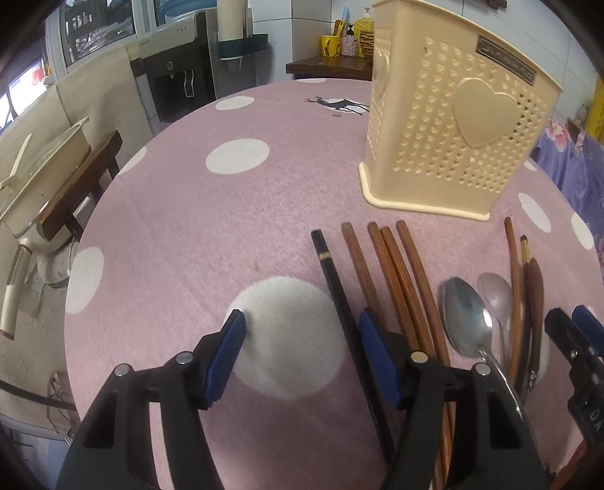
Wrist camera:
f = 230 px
Operator: How much extra distance from the camera does the surface at (x=188, y=73) have compared with the surface at (x=407, y=140)?
Robot: ~386 mm
Operator: Straight-line distance, the surface at (x=349, y=186) to the surface at (x=336, y=362)?
Robot: ~141 mm
Operator: what depth is the surface at (x=349, y=186) at
Robot: ~190 mm
Operator: Estimate the camera's range to the surface at (x=251, y=201).
Robot: ~181 mm
